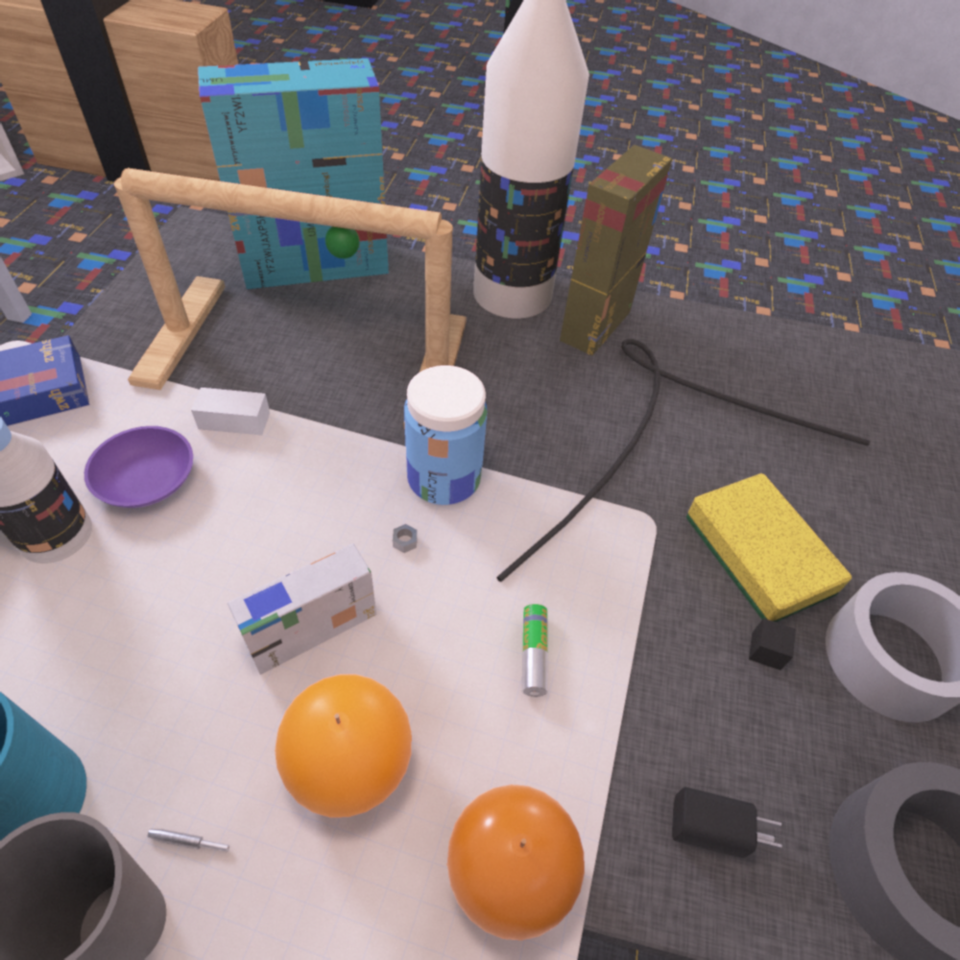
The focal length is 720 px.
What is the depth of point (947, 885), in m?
0.45
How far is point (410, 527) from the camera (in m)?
0.58
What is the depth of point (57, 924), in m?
0.39
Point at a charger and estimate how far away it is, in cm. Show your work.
Pixel: (718, 823)
Endpoints: (673, 812), (774, 837)
Size in pixels = sqrt((774 - 673)**2 + (837 - 812)**2) = 104 px
True size ~ 6.7 cm
Distance = focal length * true size / size in pixels = 720 * 6.7 / 104 = 46.4 cm
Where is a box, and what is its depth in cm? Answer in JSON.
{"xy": [299, 152], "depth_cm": 67.4}
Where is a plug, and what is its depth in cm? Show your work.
Pixel: (184, 840)
Endpoints: (148, 833), (229, 848)
Size in pixels = sqrt((229 - 148)**2 + (848 - 833)**2) = 82 px
True size ~ 5.1 cm
Distance = focal length * true size / size in pixels = 720 * 5.1 / 82 = 44.8 cm
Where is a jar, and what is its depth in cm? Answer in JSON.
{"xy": [444, 434], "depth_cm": 53.8}
